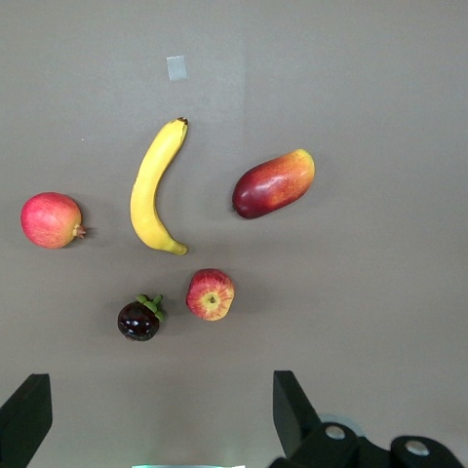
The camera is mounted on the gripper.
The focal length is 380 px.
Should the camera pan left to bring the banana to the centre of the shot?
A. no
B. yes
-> B.
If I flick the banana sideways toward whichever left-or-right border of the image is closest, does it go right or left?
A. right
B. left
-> B.
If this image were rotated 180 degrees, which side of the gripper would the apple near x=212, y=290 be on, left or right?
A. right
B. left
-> B.
